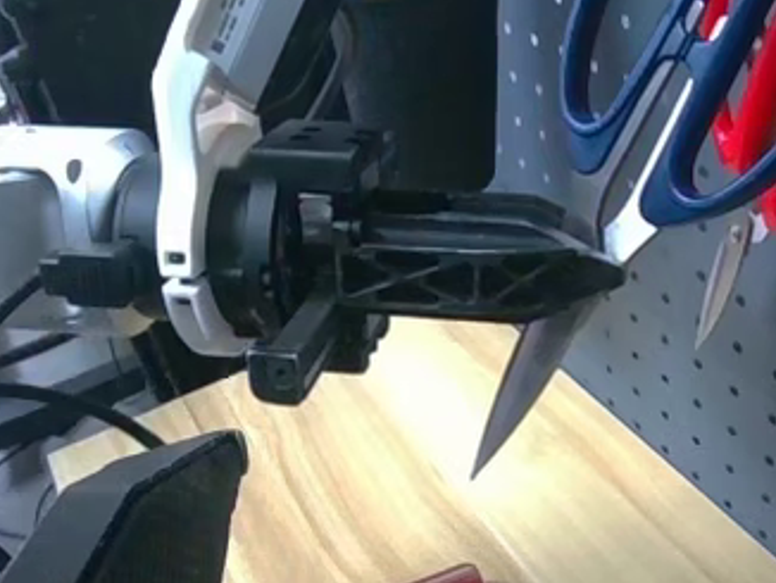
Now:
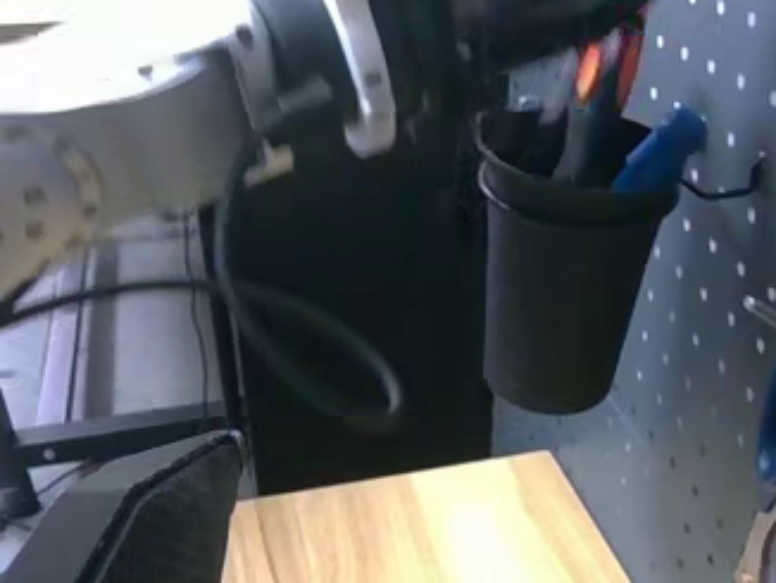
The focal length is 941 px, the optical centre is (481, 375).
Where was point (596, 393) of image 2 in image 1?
[481, 176]
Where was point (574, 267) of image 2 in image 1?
[426, 42]
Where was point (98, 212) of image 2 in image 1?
moved
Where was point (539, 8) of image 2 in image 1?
out of view
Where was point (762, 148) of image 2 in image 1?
out of view
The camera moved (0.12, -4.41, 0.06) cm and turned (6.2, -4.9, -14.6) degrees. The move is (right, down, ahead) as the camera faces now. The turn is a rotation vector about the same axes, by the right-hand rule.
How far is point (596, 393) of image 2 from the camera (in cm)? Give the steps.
Match in image 1: (481, 176)
Lens distortion: small
Corrected for the turn = (481, 176) rotated by (-6.2, 4.9, 14.6) degrees = (597, 295)
Shift in y = 295 - 393 = -98 px
Pixels from centre = 295 - 375 = -80 px
Depth = (focal length * move down - pixels from centre * move ahead) / shift = (941 * (-4.41) - (-80) * 0.06) / (-98) = (-4149.81 - (-4.8)) / (-98) = -4145.01 / (-98) = 42.3 cm
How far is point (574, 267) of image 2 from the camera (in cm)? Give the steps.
Match in image 1: (426, 42)
Lens distortion: small
Corrected for the turn = (426, 42) rotated by (-6.2, 4.9, 14.6) degrees = (577, 158)
Shift in y = 158 - 267 = -109 px
Pixels from centre = 158 - 375 = -217 px
Depth = (focal length * move down - pixels from centre * move ahead) / shift = (941 * (-4.41) - (-217) * 0.06) / (-109) = (-4149.81 - (-13.02)) / (-109) = -4136.79 / (-109) = 38.0 cm
